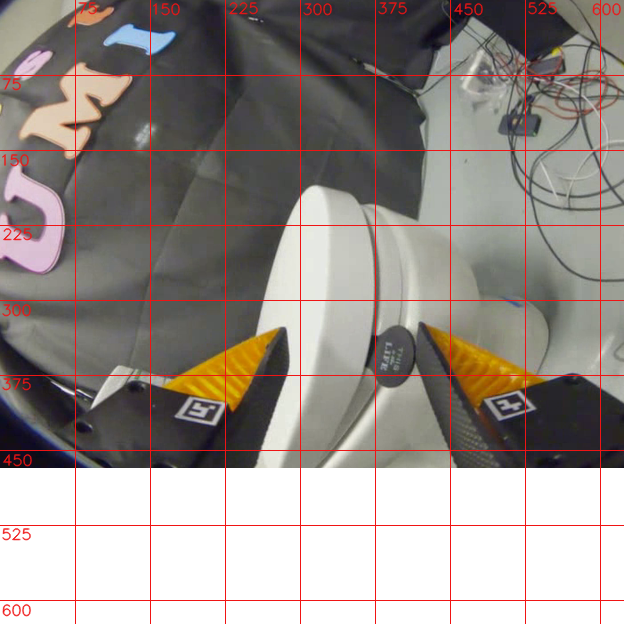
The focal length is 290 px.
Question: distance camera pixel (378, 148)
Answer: Roughly 890 millimeters.

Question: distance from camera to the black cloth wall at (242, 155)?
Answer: Close to 763 millimeters.

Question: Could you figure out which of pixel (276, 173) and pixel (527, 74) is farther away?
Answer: Pixel (276, 173), I'd say.

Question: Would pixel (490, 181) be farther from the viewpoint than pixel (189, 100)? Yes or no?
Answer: no

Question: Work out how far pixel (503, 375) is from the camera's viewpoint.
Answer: Around 80 millimeters.

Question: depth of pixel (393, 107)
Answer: Depth: 951 millimeters.

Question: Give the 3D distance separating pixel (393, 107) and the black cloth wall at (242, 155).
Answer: Approximately 595 millimeters.

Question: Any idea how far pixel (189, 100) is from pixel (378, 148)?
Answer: roughly 625 millimeters

